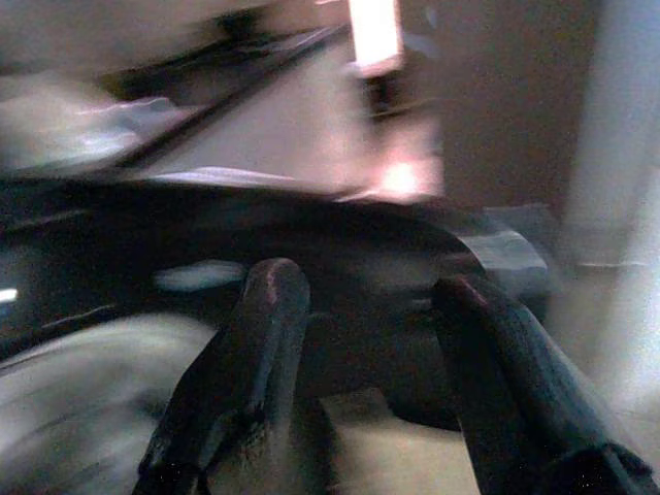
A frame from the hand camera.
**From where the camera sits, does the surface at (x=434, y=295) lie nearer than the surface at (x=535, y=357)?
1. Yes
2. No**
2.

**delta depth the surface at (x=239, y=67) vs the surface at (x=291, y=272)?
1. 1705 mm
2. 382 mm
3. 807 mm**
3.

**Distance of the surface at (x=532, y=343) from the lens?
1. 69 mm
2. 44 mm
3. 28 mm**
1.

**What's the camera's distance to the surface at (x=493, y=306)?
1. 77 mm
2. 46 mm**
1.

